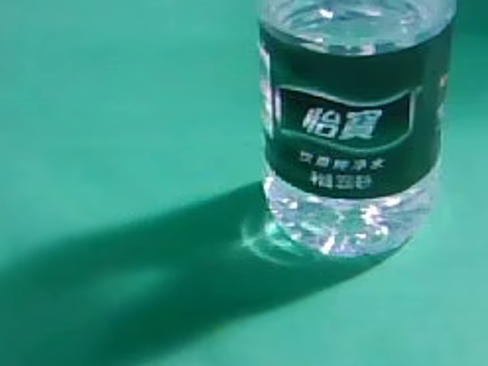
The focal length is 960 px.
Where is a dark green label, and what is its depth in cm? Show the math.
Pixel: (351, 122)
Edges: (263, 113), (439, 109)
Apparent size = sqrt((439 - 263)^2 + (113 - 109)^2) = 176 px
True size: about 5.4 cm
Distance from the camera = focal length * true size / apparent size = 960 * 5.4 / 176 = 29.5 cm
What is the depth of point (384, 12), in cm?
26.7
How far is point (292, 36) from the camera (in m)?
0.274
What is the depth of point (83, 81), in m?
0.430
